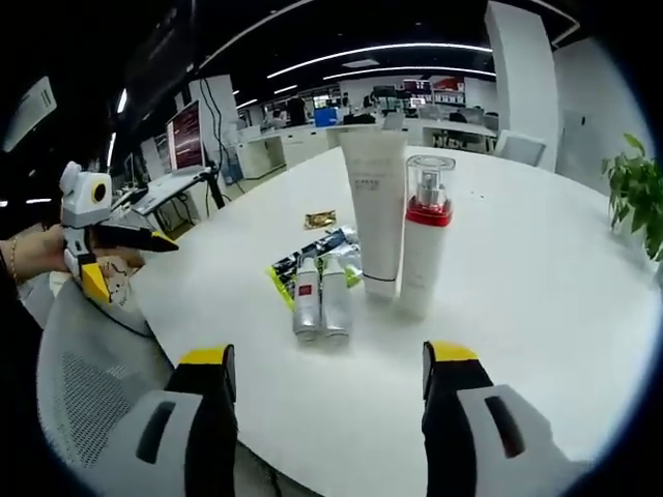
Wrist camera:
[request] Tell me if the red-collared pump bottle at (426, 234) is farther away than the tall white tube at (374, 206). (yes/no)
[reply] no
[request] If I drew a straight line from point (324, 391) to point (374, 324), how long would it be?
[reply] From point (324, 391) to point (374, 324) it is 9.4 centimeters.
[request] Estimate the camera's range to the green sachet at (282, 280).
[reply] From the viewpoint of this photo, the green sachet at (282, 280) is 31.7 centimeters away.
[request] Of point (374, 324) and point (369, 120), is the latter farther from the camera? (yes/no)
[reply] yes
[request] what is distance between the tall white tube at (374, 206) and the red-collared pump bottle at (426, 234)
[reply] A straight line from the tall white tube at (374, 206) to the red-collared pump bottle at (426, 234) would be 5.6 centimeters long.
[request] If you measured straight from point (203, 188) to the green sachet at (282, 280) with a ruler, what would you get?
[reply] The segment joining point (203, 188) and the green sachet at (282, 280) has a length of 211.9 centimeters.
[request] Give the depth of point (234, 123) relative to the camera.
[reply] From where the picture was taken, point (234, 123) is about 327.0 centimeters away.
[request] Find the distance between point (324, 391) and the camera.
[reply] In camera coordinates, point (324, 391) has a depth of 17.7 centimeters.
